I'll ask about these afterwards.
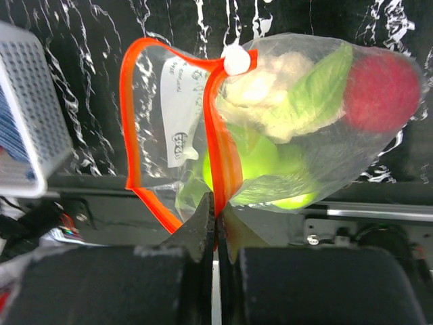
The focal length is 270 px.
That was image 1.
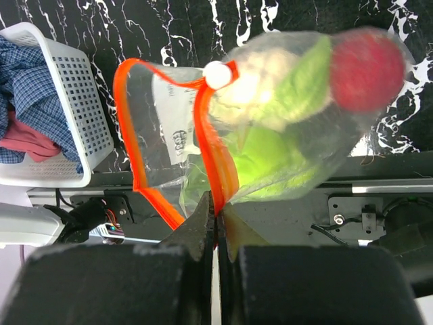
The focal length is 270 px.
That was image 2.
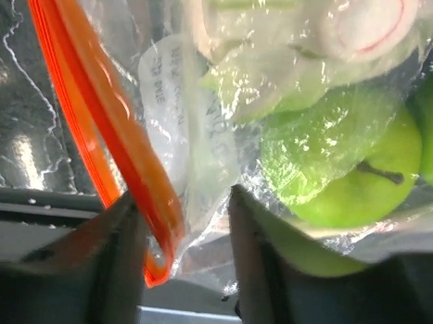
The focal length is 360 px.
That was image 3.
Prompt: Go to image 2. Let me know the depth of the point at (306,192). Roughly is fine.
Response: 39 cm from the camera.

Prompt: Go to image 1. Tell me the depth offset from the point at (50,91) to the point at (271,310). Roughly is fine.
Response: Just about -39 cm.

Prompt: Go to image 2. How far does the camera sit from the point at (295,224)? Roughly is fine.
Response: Looks like 42 cm.

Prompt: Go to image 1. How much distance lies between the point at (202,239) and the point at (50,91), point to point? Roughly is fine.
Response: They're about 45 cm apart.

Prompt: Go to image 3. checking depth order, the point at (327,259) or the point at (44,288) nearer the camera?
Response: It looks like the point at (44,288) is nearer.

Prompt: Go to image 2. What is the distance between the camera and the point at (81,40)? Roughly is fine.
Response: 48 cm, roughly.

